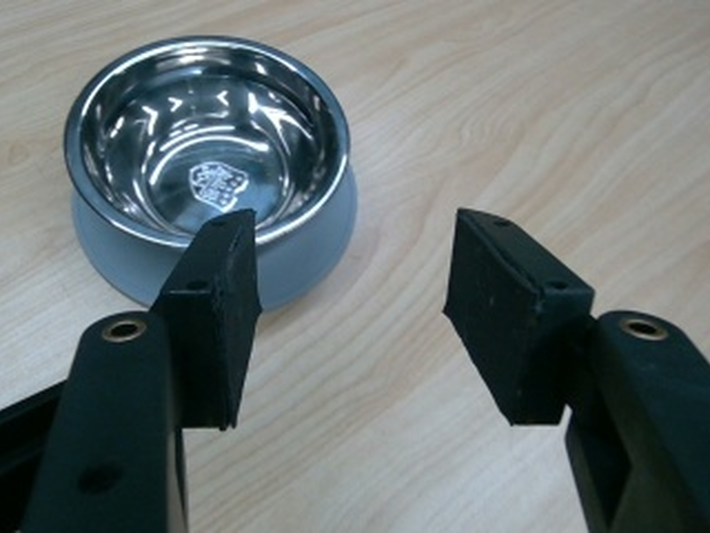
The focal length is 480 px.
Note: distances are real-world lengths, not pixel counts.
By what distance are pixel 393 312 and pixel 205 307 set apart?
0.190 m

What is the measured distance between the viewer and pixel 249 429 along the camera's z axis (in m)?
0.223

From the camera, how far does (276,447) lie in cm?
22.2

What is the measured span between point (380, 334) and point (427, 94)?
0.183 meters

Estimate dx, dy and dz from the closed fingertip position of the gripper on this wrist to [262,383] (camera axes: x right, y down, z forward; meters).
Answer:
(-0.044, 0.062, 0.126)

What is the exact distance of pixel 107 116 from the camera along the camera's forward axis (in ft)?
0.763

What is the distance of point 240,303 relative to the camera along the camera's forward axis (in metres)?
0.096

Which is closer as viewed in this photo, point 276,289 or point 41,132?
point 276,289

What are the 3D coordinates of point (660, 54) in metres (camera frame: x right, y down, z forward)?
(0.250, -0.175, 0.409)

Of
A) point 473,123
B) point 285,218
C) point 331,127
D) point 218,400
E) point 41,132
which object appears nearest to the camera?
point 218,400

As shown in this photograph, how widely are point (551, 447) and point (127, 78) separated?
28.4 cm

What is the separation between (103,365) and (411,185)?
0.843 ft

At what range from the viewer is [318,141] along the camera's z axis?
255mm

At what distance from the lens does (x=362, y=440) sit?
230mm

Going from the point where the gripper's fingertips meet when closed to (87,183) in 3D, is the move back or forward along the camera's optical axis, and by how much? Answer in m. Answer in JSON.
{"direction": "forward", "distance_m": 0.095}

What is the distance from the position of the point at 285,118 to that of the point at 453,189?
11.4 cm

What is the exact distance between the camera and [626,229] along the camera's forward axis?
0.319 metres

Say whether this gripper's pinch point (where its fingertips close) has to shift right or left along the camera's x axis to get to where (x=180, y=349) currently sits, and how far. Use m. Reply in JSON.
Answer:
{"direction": "left", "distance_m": 0.028}

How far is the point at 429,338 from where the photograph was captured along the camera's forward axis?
0.260 metres

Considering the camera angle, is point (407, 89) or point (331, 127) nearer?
point (331, 127)

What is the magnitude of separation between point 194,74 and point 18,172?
0.115 meters

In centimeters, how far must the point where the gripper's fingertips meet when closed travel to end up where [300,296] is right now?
15.3

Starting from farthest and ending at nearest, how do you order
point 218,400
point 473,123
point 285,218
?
point 473,123, point 285,218, point 218,400

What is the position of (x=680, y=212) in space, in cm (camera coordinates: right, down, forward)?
(21.7, -3.6, 33.4)

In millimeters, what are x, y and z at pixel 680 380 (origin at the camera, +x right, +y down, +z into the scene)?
(43, 15, 65)

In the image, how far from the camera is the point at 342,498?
0.218m
